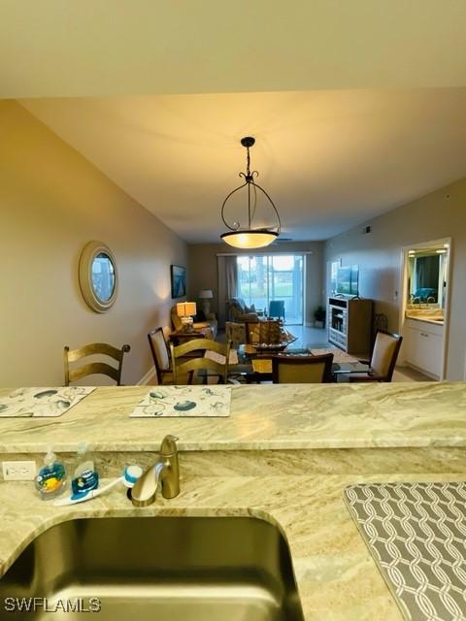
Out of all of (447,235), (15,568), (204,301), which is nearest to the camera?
(15,568)

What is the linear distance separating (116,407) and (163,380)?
1831 mm

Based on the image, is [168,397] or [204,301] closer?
[168,397]

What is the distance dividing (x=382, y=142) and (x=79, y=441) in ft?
9.57

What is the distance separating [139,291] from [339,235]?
5.57 m

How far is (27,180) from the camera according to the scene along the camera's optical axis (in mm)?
1958

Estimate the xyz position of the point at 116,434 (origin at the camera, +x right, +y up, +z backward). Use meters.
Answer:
(-0.37, -0.39, -0.92)

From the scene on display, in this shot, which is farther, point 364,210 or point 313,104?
point 364,210

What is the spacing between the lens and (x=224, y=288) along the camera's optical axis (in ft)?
29.9

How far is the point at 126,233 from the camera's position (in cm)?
369

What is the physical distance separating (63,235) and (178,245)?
16.2ft

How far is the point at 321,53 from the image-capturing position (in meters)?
1.25

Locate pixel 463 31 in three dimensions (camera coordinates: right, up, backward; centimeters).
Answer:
(90, 109, -113)

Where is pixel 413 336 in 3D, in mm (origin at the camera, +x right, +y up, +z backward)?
(2811, -402, -4516)

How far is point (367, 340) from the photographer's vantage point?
575 centimetres

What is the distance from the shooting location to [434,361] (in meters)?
3.99

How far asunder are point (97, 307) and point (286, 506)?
2.54 metres

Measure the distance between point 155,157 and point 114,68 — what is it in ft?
4.57

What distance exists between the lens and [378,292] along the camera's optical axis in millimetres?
5453

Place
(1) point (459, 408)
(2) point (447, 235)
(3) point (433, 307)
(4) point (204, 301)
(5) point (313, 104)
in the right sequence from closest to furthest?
(1) point (459, 408)
(5) point (313, 104)
(2) point (447, 235)
(3) point (433, 307)
(4) point (204, 301)

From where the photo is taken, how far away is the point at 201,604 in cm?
79

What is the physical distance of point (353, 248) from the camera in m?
6.56

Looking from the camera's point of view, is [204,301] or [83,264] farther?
[204,301]
